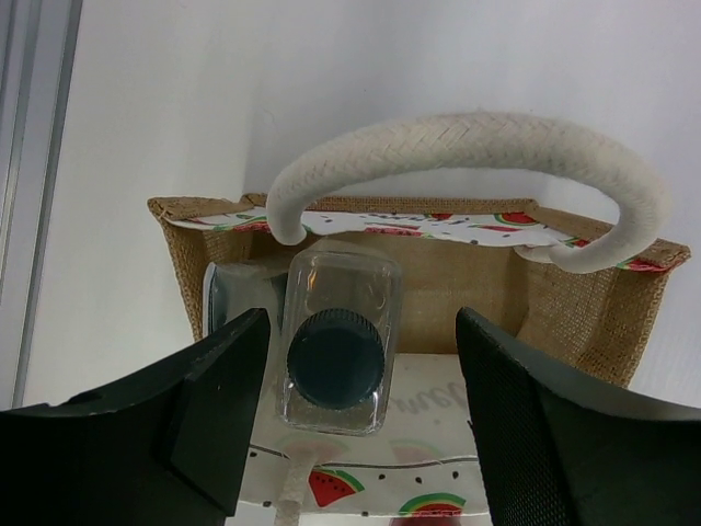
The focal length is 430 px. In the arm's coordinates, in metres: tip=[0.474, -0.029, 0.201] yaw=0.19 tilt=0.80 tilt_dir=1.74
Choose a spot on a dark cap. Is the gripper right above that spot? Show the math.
Dark cap: at (336, 351)
Spot straight below the gripper: (358, 317)
Gap right in the image ≈ -0.008 m
Gap up in the image ≈ -0.011 m
Image right, in the arm's axes = (cos(yaw), sin(yaw)) = (cos(0.19), sin(0.19)) = (0.982, 0.189)
Image up, in the arm's axes = (-sin(yaw), cos(yaw)) = (-0.189, 0.982)
Move = gap right × image right + gap up × image up = -0.008 × (0.982, 0.189) + (-0.011) × (-0.189, 0.982) = (-0.006, -0.012) m
Goal = tip + move = (0.474, -0.029) + (-0.006, -0.012) = (0.468, -0.041) m
Distance to move = √((-0.006)² + (-0.012)²) = 0.013 m
Lined up (within 0.02 m)? 0.013 < 0.02, so yes
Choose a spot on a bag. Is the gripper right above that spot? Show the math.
Bag: at (478, 254)
Spot straight below the gripper: (358, 317)
Gap right in the image ≈ 0.090 m
Gap up in the image ≈ 0.013 m
Image right, in the arm's axes = (cos(yaw), sin(yaw)) = (cos(0.19), sin(0.19)) = (0.982, 0.189)
Image up, in the arm's axes = (-sin(yaw), cos(yaw)) = (-0.189, 0.982)
Move = gap right × image right + gap up × image up = 0.090 × (0.982, 0.189) + 0.013 × (-0.189, 0.982) = (0.086, 0.030) m
Goal = tip + move = (0.474, -0.029) + (0.086, 0.030) = (0.560, 0.001) m
Distance to move = √(0.086² + 0.030²) = 0.091 m
Lined up (within 0.02 m)? 0.091 ≥ 0.02, so no
